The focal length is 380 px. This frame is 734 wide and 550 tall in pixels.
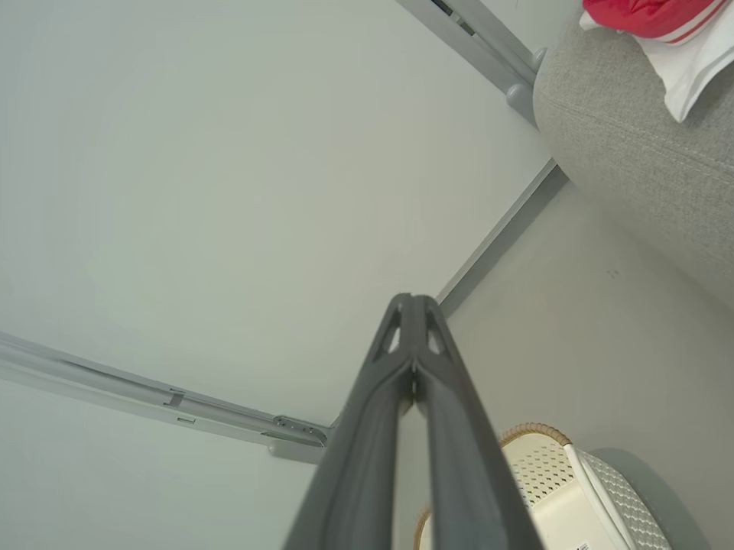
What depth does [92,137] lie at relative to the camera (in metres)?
0.494

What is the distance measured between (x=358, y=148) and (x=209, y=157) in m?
0.202

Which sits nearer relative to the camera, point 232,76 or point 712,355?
point 712,355

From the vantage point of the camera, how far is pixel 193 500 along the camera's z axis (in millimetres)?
708

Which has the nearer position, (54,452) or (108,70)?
(108,70)

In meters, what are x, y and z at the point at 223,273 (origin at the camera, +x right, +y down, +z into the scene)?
(-0.233, -0.003, 0.637)

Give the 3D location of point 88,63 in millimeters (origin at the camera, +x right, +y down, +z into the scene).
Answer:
(-325, -248, 450)

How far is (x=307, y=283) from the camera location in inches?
26.52

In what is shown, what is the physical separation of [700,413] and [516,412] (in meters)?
0.205

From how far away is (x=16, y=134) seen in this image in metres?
0.488

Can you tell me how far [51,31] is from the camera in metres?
0.429

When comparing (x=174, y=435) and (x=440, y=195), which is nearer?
(x=440, y=195)

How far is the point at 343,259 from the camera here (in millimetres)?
643

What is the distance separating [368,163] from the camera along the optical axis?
0.549 metres

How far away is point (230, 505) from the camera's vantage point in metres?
0.727

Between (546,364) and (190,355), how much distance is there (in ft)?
2.106

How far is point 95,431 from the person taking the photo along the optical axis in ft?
2.438

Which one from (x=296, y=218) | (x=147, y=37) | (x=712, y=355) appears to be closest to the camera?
(x=712, y=355)

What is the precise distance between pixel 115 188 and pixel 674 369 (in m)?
0.723

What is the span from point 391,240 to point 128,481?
0.653 meters

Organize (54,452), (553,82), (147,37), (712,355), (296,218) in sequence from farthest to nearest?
1. (54,452)
2. (296,218)
3. (147,37)
4. (712,355)
5. (553,82)

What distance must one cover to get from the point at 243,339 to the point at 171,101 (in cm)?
43.7

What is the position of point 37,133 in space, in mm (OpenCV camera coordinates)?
(-413, -178, 488)
